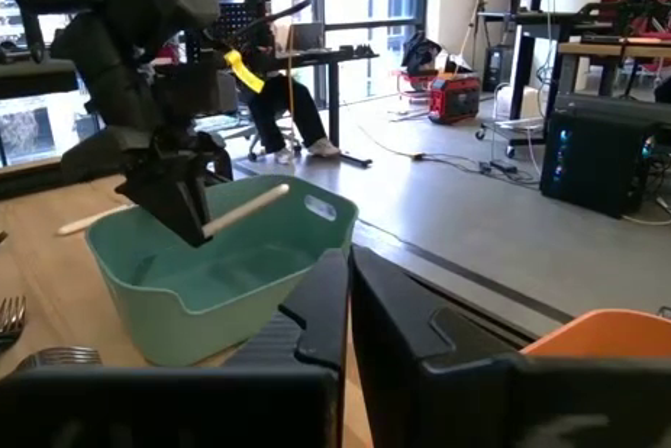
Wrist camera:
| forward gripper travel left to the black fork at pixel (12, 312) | 10 inches. |
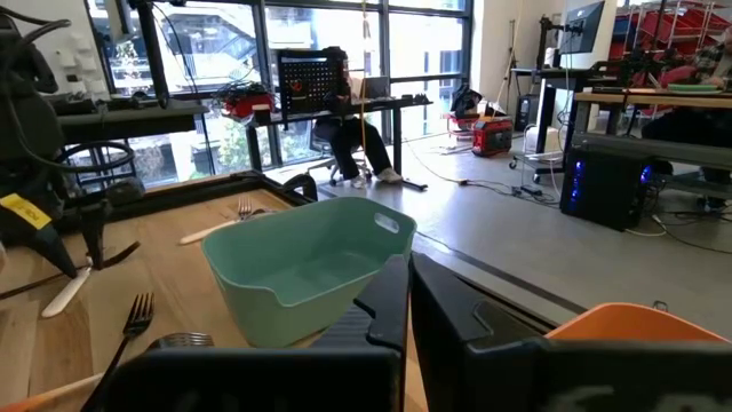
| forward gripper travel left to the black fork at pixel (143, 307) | 10 inches. |
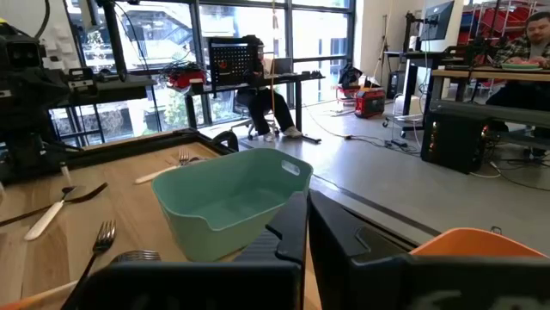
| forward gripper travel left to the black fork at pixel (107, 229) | 10 inches. |
